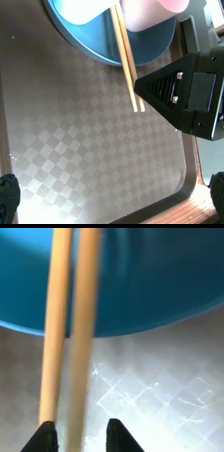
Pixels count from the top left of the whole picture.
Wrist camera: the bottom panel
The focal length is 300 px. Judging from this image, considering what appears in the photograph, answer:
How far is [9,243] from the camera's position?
5.75 inches

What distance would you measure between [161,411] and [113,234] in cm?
9.1

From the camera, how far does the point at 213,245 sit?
4.78 inches

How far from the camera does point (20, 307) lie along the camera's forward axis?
11.8 centimetres

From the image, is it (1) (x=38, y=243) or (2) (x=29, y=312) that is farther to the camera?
(1) (x=38, y=243)

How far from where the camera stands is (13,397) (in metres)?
0.171

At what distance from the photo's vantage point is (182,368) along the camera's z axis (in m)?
0.151

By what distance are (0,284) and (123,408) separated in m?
0.089

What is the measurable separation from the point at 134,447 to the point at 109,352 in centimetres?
8.4

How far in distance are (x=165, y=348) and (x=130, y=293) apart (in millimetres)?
38

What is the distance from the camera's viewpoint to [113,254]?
143 mm

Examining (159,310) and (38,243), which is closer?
(159,310)

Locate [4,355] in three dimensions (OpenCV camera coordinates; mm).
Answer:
(-63, 9, 168)

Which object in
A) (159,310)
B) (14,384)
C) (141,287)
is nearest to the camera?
(159,310)

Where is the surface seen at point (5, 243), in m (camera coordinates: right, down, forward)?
(-0.055, -0.049, 0.145)

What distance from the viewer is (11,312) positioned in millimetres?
114

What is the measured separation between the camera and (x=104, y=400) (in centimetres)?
16.1
